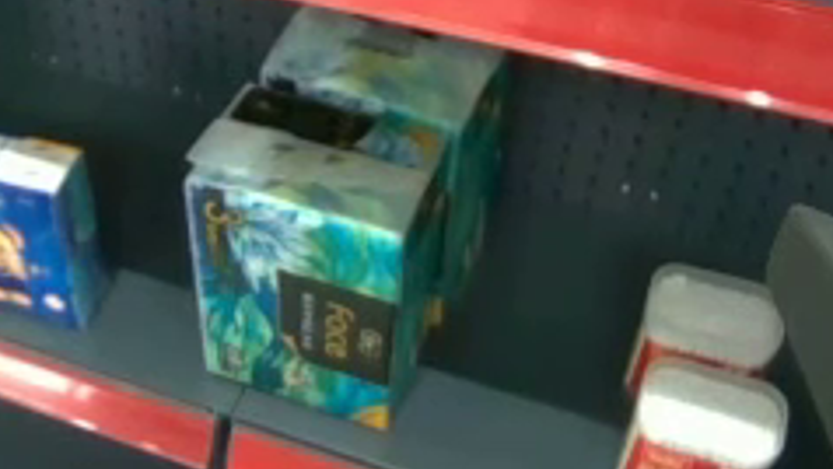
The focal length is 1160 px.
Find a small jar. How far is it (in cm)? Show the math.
Pixel: (701, 449)
Opposite edges: (630, 422), (772, 461)
Span in pixels = √((772 − 630)² + (461 − 422)²) = 147 px
Actual span ≈ 8.0 cm
Distance = focal length × actual span / span in pixels = 1160 × 8.0 / 147 = 63.1 cm
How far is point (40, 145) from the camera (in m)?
0.72
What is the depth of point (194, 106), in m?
0.90
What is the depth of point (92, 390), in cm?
75.6
